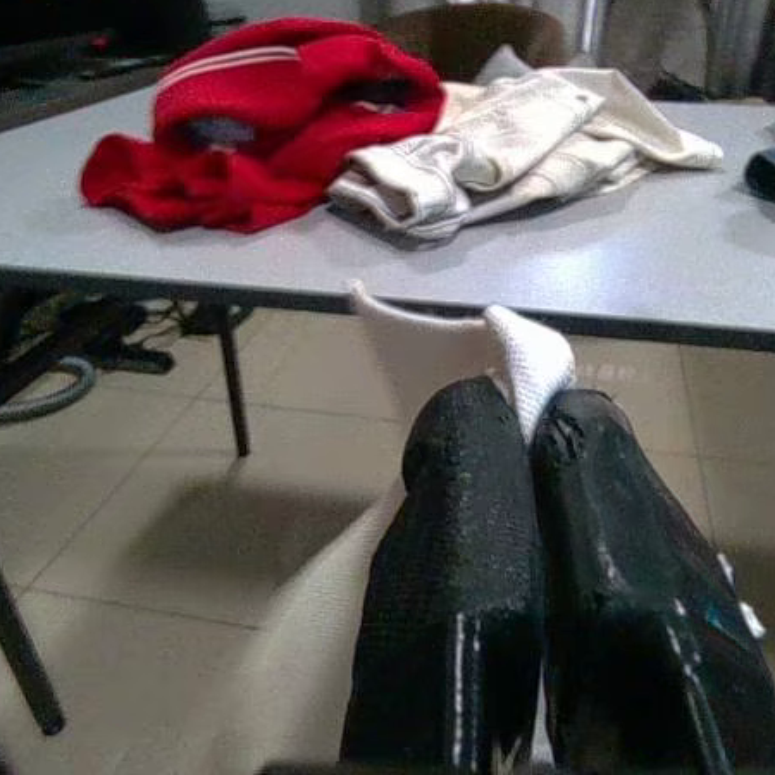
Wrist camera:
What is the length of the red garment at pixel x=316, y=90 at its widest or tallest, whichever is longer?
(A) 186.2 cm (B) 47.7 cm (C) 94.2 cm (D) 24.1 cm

D

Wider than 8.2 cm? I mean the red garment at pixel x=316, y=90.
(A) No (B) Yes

B

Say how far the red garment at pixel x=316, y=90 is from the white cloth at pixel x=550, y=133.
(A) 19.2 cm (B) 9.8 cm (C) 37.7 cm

A

